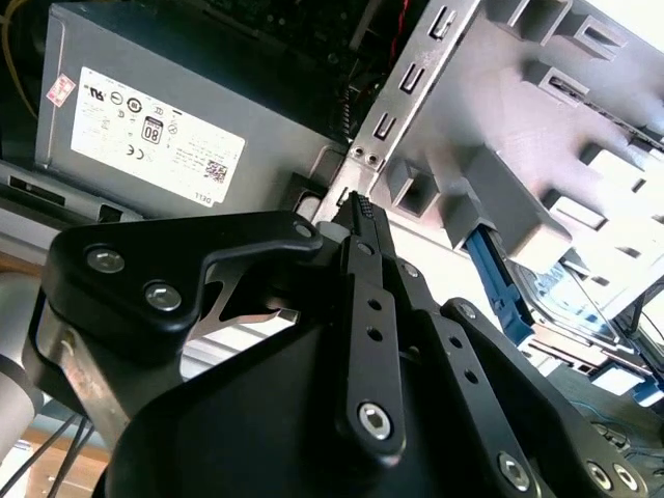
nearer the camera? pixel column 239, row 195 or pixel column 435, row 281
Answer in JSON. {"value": "pixel column 239, row 195"}
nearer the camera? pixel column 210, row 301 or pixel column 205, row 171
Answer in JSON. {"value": "pixel column 210, row 301"}
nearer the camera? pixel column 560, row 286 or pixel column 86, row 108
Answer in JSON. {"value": "pixel column 86, row 108"}
